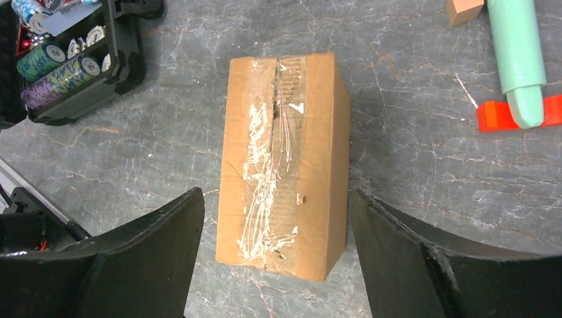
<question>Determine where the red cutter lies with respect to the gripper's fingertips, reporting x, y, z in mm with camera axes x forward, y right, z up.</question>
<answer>116, 203, 56</answer>
